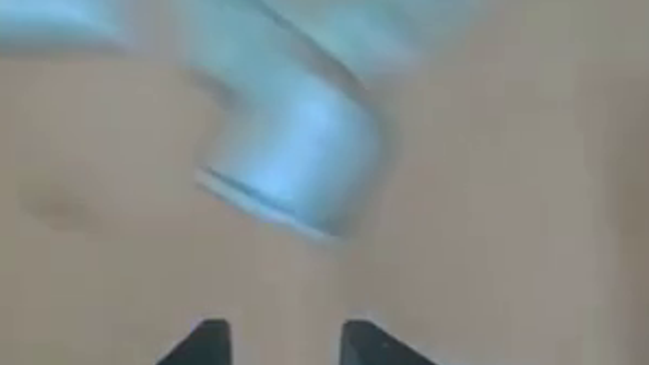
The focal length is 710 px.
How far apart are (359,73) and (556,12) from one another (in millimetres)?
75

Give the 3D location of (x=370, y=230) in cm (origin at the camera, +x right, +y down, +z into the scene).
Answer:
(1.4, 1.6, 23.6)

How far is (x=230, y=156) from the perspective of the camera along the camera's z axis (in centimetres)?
23.9

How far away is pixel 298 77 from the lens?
250mm

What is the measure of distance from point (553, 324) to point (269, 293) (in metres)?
0.09

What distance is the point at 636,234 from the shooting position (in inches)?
9.72

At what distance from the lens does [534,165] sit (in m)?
0.25

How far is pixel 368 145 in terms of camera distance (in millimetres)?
246

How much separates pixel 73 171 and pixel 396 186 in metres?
0.11

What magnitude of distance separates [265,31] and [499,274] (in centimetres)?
11.4

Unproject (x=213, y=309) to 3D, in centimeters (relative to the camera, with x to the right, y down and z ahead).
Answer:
(-3.6, 4.0, 22.1)

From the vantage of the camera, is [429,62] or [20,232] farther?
[429,62]

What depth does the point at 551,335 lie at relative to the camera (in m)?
0.23

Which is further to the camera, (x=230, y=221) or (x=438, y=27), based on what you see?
(x=438, y=27)

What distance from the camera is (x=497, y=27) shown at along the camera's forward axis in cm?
26.6

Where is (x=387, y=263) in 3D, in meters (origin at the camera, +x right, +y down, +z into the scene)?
(0.020, 0.026, 0.233)

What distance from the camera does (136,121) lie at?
239mm

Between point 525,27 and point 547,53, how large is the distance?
12 millimetres

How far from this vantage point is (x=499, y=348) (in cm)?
22.9

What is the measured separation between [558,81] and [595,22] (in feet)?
0.09
